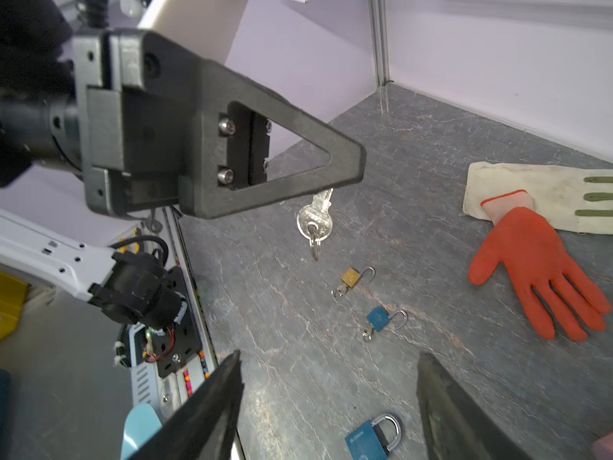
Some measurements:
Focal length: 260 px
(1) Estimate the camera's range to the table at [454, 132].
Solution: It's 54.8 centimeters away.
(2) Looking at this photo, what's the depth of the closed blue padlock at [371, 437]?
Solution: Close to 29.5 centimeters.
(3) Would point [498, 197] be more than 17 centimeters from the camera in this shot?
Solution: yes
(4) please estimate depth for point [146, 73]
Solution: About 9.6 centimeters from the camera.
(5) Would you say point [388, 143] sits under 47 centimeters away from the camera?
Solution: no
